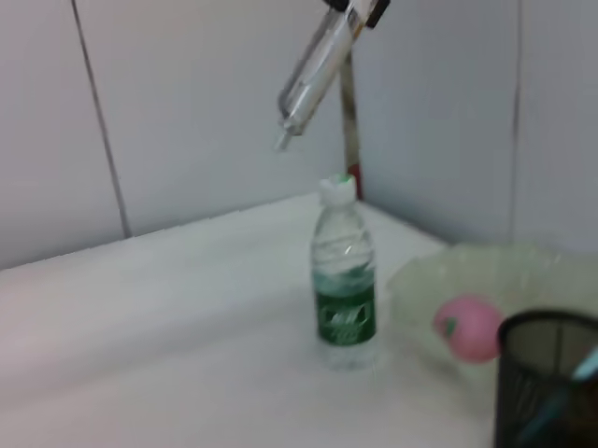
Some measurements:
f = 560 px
Does the spot at pixel [361, 175] appear deeper in the image than the bottle at [346, 280]?
Answer: Yes.
What's the camera's distance to the spot at pixel [229, 189]?
Answer: Roughly 38.3 inches.
what's the real distance the bottle at [346, 280] to the spot at pixel [229, 189]
Answer: Roughly 20.1 inches.
Can you estimate how far the spot at pixel [361, 175] is from the spot at pixel [39, 270]?
Answer: Roughly 21.9 inches.
Estimate the camera's range to the spot at pixel [272, 133].
Answer: Roughly 38.2 inches.
From this vantage point, how far off is the spot at pixel [415, 204]?
Answer: Roughly 35.1 inches.
